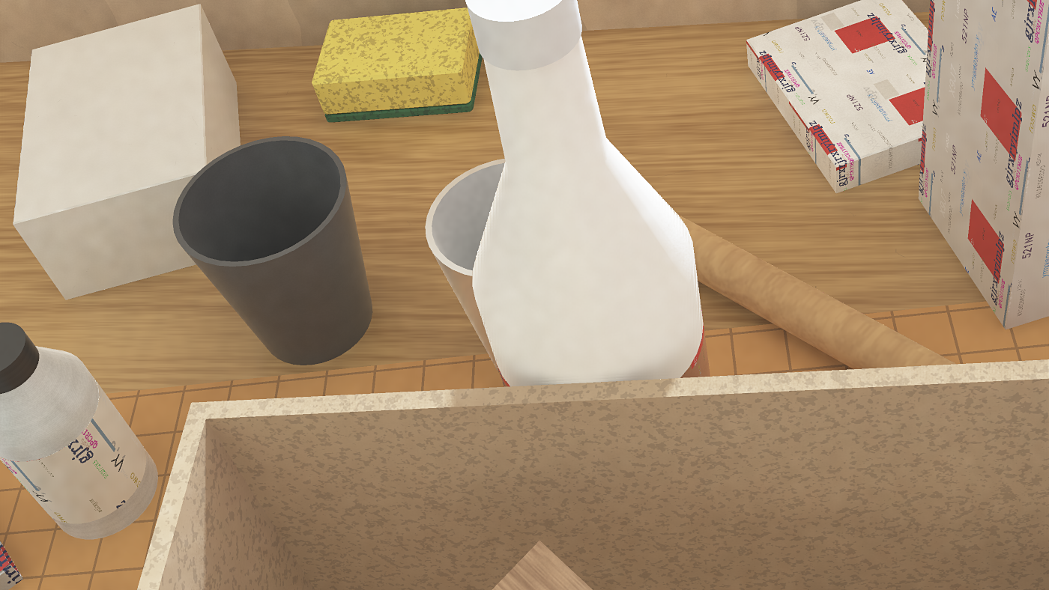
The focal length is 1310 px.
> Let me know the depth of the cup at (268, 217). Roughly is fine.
approximately 69 cm
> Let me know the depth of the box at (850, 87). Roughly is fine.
approximately 71 cm
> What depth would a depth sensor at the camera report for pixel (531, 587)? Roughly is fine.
approximately 42 cm
